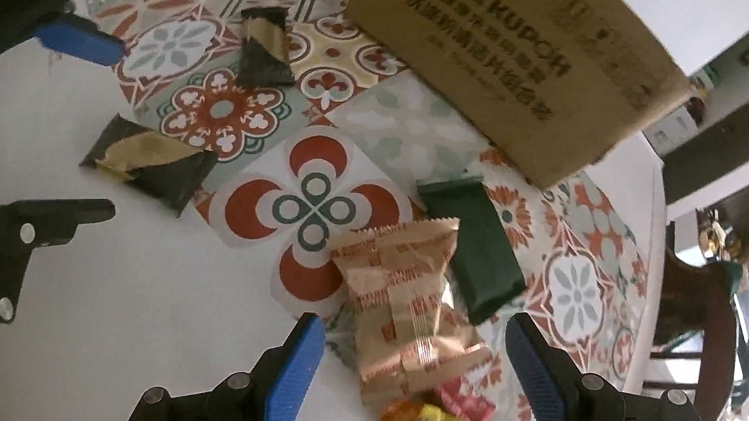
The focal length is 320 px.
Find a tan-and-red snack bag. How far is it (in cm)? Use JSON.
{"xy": [405, 303], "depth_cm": 13.6}
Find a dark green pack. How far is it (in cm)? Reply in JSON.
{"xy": [475, 247], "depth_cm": 18.9}
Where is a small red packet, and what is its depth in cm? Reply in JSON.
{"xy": [465, 402], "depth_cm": 14.4}
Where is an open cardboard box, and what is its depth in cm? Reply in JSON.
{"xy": [514, 44], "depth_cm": 17.4}
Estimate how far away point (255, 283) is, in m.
0.140
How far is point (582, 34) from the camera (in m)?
0.143
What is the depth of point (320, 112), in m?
0.190
